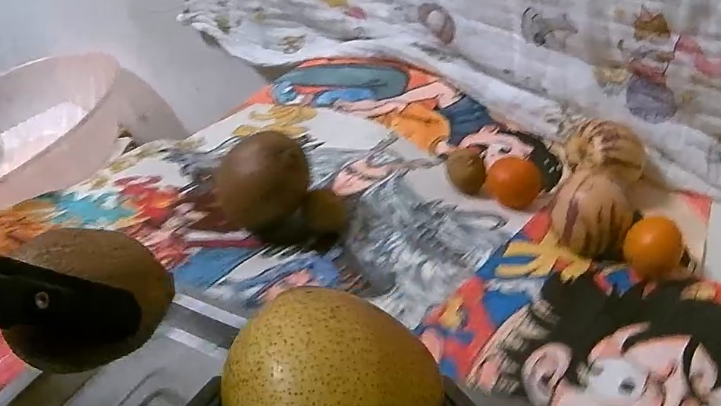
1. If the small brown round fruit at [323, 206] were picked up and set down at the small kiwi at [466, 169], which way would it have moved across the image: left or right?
right
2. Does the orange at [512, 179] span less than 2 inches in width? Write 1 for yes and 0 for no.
1
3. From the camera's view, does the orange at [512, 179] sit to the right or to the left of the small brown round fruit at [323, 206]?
right
